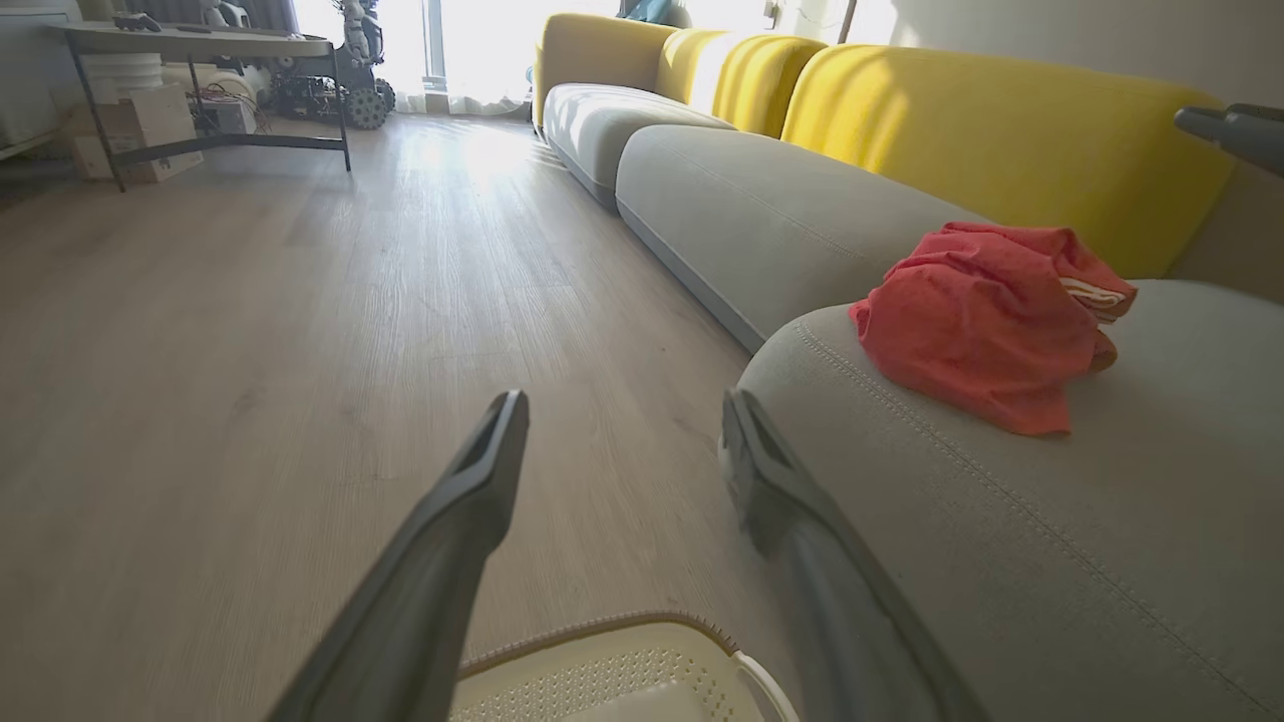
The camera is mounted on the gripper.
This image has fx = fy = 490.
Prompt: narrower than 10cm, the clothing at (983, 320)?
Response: no

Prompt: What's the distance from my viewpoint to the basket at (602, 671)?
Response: 42.6cm

